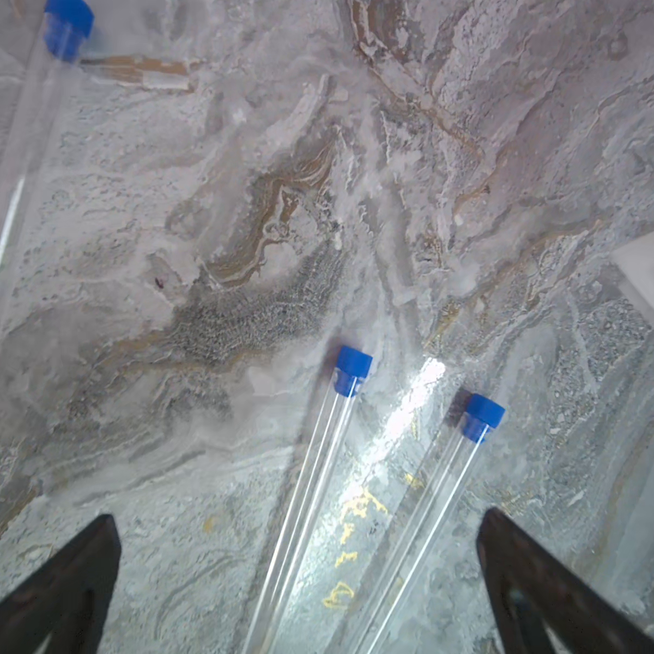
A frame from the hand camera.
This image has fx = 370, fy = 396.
claw tip to the test tube at [353, 362] distance - 81 millimetres
